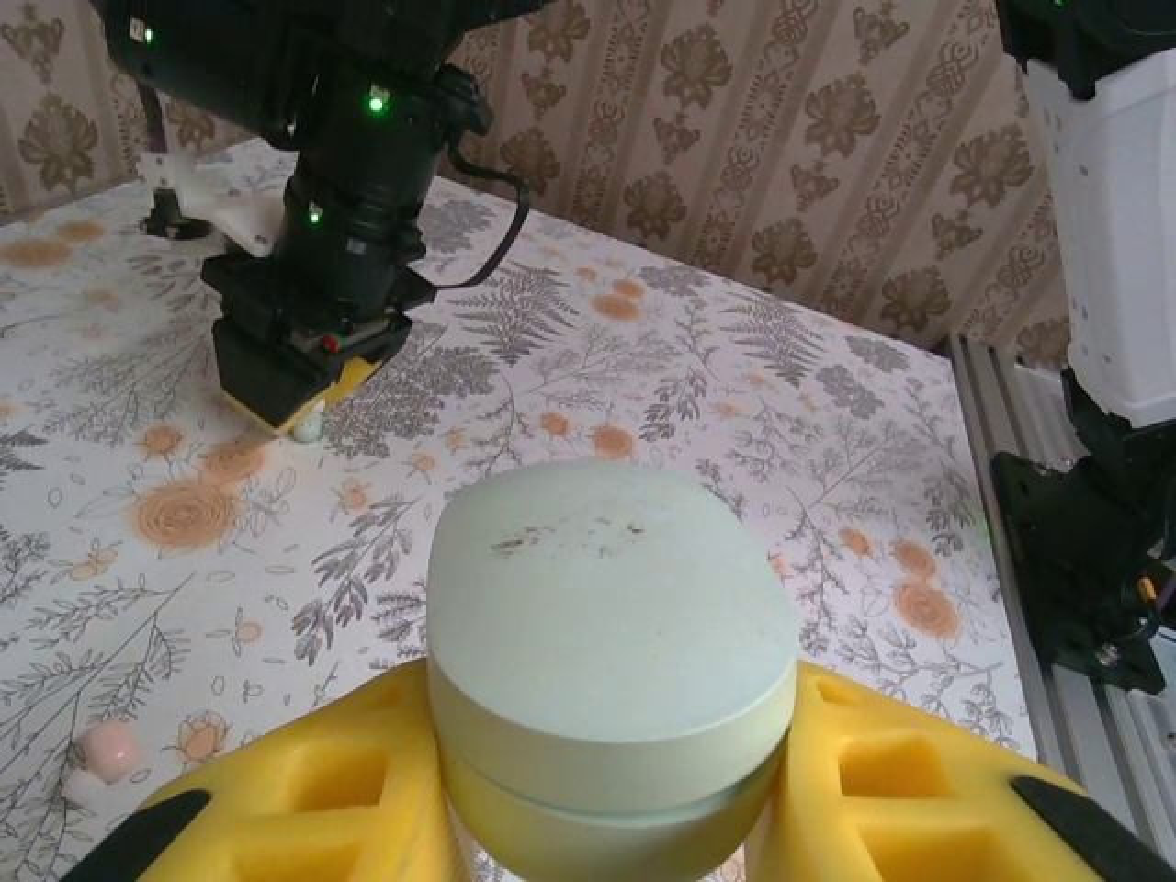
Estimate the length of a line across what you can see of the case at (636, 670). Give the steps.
Physical span: about 3.4 cm
Edge pixels: (429, 670), (794, 670)
Span in pixels = 794 - 429 = 365 px
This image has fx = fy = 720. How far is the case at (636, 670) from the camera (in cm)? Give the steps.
Distance = focal length * physical span / span in pixels = 720 * 3.4 / 365 = 6.7 cm
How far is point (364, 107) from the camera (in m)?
0.283
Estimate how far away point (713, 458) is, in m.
0.475
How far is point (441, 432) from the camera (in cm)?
43.2
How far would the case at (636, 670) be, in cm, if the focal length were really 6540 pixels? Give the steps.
Distance = focal length * physical span / span in pixels = 6540 * 3.4 / 365 = 60.9 cm
